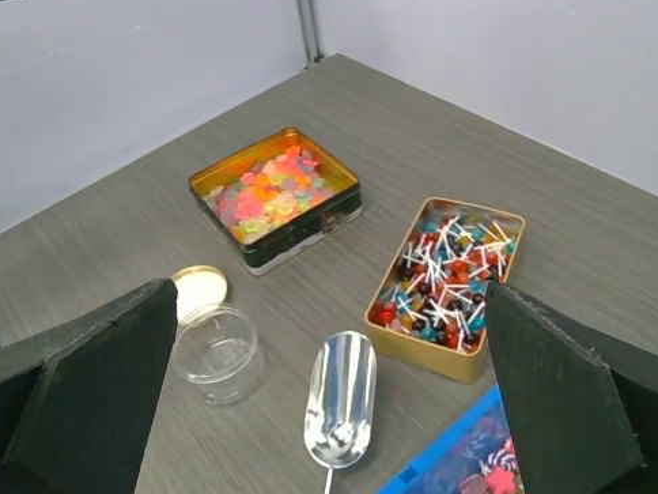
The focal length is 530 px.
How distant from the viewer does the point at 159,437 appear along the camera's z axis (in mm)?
517

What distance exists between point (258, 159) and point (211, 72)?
0.272m

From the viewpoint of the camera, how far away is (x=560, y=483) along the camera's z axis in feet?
0.328

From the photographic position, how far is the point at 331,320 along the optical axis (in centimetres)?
58.2

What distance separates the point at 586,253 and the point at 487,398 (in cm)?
29.3

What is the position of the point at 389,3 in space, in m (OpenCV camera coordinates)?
(0.095, -0.380, 0.817)

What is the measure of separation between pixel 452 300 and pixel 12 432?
50.9cm

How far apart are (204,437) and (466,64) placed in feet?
1.972

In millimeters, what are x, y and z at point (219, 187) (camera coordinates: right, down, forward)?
(-151, -83, 738)

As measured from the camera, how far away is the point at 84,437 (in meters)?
0.099

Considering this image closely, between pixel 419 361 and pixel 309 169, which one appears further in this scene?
pixel 309 169

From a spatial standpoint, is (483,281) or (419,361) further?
(483,281)

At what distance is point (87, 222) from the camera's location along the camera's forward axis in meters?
0.755

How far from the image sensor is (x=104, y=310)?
4.59 inches

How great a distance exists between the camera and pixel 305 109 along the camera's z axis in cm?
87.6

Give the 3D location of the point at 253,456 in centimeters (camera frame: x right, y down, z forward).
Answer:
(-6.9, 19.1, 49.1)

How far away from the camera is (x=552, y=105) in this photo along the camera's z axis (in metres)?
0.684

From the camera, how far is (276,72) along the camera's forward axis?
1016 millimetres

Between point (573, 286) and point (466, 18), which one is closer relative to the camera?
point (573, 286)

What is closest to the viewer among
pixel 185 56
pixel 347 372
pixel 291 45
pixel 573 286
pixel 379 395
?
pixel 347 372

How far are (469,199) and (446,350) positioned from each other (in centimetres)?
26.0

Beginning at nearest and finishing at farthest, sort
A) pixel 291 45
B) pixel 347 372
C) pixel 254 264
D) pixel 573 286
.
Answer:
pixel 347 372
pixel 573 286
pixel 254 264
pixel 291 45

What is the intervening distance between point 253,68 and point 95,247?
45.6cm
